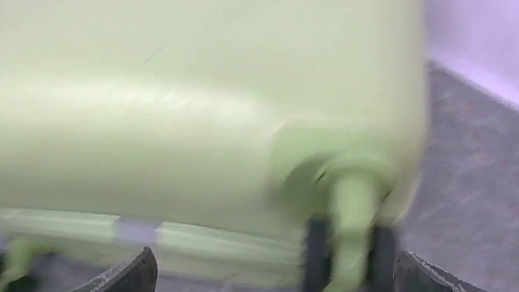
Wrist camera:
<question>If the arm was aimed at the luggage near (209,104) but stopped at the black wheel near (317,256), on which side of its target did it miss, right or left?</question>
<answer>Right</answer>
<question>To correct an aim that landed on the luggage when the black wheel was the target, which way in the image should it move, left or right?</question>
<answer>Right</answer>
